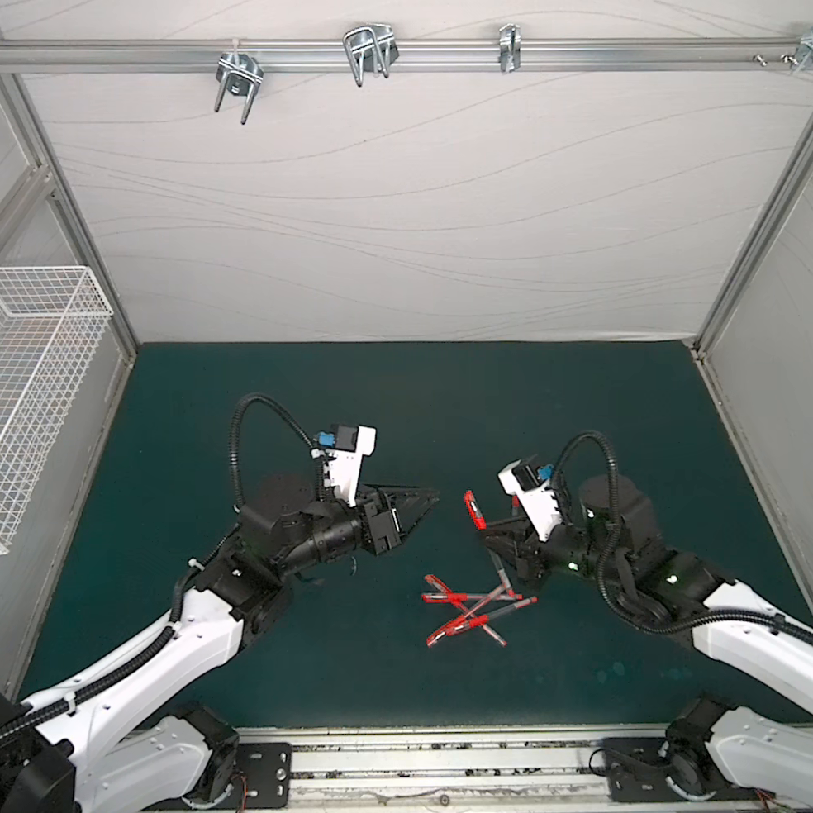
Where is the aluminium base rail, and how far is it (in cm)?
(353, 777), 76.3 cm
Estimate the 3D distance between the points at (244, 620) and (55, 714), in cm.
16.8
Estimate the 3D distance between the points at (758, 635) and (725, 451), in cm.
64.8
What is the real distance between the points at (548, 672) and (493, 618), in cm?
10.1
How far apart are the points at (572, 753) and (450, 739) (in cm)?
16.3
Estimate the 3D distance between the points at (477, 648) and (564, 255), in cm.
67.5
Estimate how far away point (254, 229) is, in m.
1.06
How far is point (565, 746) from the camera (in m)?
0.79
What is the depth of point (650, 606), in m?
0.59
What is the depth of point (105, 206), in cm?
102.0
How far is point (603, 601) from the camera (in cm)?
61.7
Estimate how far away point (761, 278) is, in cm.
111.6
